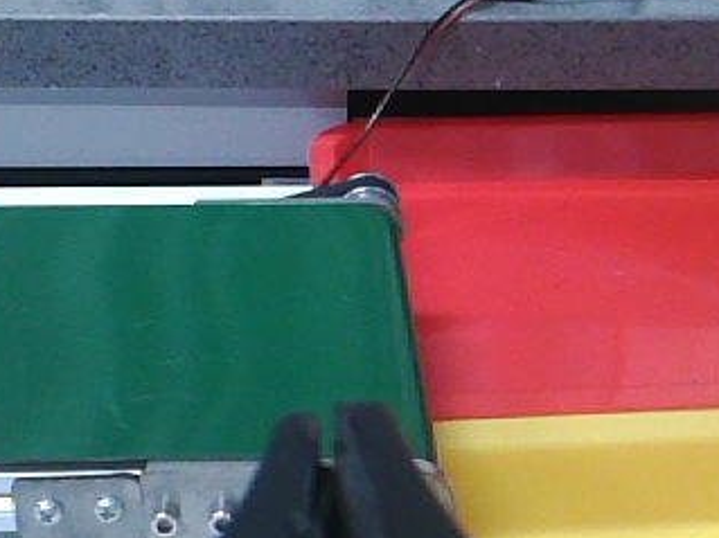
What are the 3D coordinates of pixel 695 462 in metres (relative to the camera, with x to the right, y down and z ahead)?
(0.108, 0.062, 0.368)

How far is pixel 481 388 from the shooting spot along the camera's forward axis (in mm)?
439

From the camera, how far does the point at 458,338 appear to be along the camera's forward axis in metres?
0.467

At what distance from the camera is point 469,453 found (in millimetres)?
361

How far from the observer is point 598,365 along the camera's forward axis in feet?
1.488

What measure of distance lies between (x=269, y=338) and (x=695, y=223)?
30.0cm

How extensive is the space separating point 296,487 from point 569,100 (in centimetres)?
52.5

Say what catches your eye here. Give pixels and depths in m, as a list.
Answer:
- red tray [690, 244]: 0.546 m

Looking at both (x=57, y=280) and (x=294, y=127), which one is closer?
(x=57, y=280)

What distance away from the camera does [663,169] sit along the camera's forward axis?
60.2 cm

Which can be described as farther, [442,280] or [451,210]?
[451,210]

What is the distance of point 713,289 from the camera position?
51.0 centimetres

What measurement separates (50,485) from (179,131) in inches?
12.93

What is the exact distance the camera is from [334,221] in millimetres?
409

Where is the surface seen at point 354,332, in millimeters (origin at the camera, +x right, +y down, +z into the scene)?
(-1, 20, 347)

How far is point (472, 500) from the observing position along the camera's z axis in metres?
0.363

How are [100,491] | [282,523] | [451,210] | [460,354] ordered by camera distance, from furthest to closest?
[451,210] → [460,354] → [100,491] → [282,523]

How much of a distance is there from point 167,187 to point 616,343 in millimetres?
260
